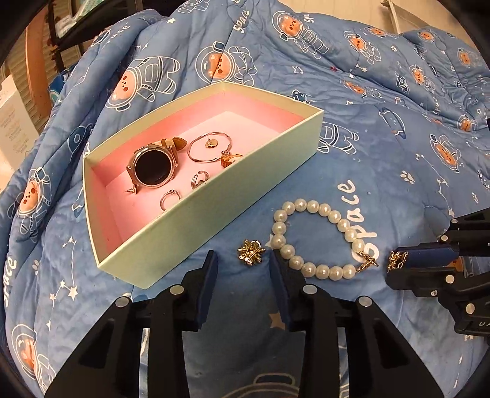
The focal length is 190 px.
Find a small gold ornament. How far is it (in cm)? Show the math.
Pixel: (250, 252)
Edge pixels: (244, 262), (259, 241)
Apparent span = √((259 − 244)² + (262 − 241)²) = 26 px
Real span ≈ 1.7 cm
Distance = focal length × real span / apparent span = 190 × 1.7 / 26 = 12.4 cm
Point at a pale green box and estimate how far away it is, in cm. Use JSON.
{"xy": [174, 235], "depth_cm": 10.0}
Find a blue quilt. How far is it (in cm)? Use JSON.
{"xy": [400, 160], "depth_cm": 16.3}
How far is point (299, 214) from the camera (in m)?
0.134
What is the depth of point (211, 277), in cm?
9.8
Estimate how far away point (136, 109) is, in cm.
19.8
